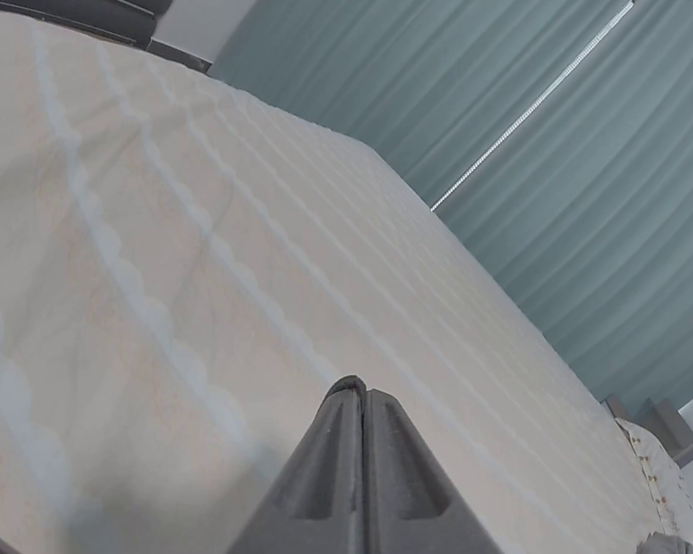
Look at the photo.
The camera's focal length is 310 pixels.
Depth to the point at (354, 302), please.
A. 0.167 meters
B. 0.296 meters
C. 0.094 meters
B.
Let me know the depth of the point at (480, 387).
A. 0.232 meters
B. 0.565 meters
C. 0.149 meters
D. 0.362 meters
D.
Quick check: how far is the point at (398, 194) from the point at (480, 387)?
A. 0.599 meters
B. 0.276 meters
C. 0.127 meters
A.
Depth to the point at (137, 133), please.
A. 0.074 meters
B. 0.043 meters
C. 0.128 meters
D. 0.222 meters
D.
